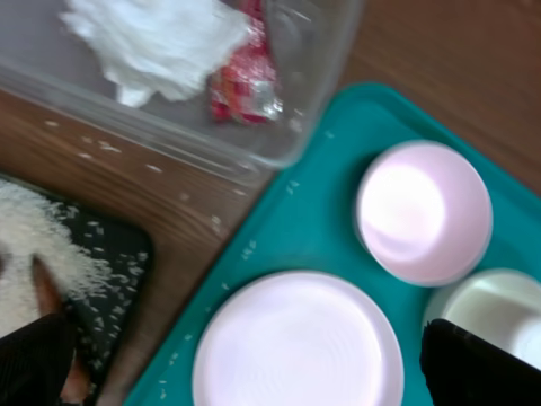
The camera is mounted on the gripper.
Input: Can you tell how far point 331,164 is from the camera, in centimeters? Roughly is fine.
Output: 36cm or so.
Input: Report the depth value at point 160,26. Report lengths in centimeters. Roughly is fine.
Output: Somewhere near 29cm.
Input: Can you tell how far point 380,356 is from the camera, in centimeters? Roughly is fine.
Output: Point 380,356 sits about 34cm away.
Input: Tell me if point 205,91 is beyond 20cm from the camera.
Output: yes
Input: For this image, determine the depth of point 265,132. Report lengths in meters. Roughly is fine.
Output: The depth is 0.34m.
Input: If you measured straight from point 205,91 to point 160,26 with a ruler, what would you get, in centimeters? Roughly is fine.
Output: It comes to 6cm.
